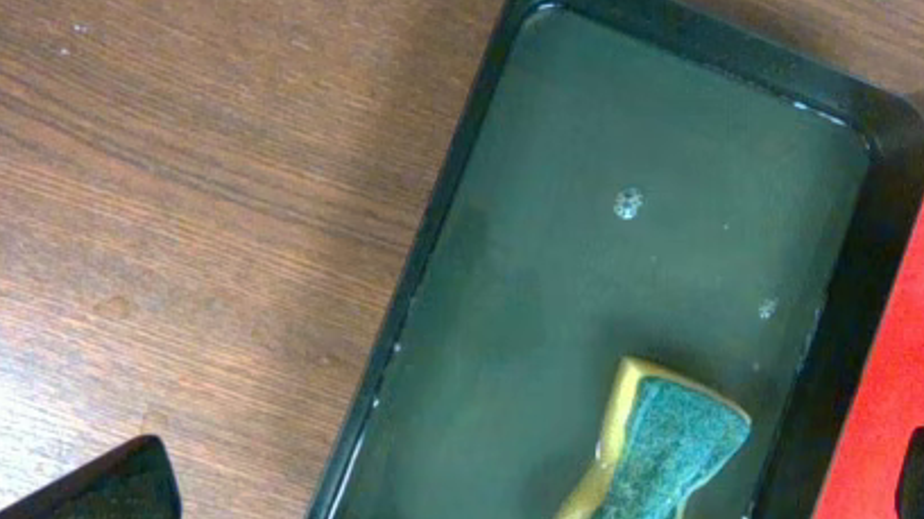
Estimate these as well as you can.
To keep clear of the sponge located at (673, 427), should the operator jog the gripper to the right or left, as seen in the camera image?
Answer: Left
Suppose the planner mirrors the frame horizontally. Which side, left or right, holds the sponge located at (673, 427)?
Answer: Left
